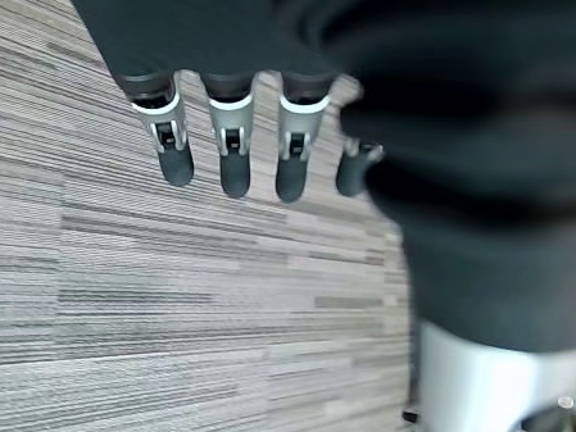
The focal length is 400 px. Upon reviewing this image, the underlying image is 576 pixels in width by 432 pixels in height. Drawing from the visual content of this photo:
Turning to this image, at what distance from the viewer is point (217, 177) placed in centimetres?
76.9

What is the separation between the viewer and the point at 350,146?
12.4 centimetres

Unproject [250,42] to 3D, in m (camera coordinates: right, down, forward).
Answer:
(-0.007, -0.030, 0.074)

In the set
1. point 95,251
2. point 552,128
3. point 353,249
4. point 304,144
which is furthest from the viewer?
point 353,249

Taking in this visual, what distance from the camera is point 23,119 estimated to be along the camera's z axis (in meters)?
0.55

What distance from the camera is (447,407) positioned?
101mm

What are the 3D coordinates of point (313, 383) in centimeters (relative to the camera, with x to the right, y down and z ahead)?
(6.0, 39.4, 89.6)

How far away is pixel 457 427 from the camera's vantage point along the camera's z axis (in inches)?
4.05

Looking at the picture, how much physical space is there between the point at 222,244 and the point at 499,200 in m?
0.72

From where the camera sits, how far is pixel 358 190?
0.14 metres

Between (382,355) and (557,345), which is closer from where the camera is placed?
(557,345)

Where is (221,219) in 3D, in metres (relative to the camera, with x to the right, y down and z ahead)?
(-0.128, 0.009, 0.768)

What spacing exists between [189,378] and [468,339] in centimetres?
69.2

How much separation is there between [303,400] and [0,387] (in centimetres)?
58.5

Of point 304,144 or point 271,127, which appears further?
point 271,127

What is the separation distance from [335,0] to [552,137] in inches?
1.32

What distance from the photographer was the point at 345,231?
1025mm

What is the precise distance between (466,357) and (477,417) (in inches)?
0.89

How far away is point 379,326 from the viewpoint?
1094 millimetres

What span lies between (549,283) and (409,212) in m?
0.03

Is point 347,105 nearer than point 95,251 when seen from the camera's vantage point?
Yes

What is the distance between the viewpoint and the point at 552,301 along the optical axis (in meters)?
0.07

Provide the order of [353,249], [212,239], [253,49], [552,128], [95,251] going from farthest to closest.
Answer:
[353,249], [212,239], [95,251], [253,49], [552,128]
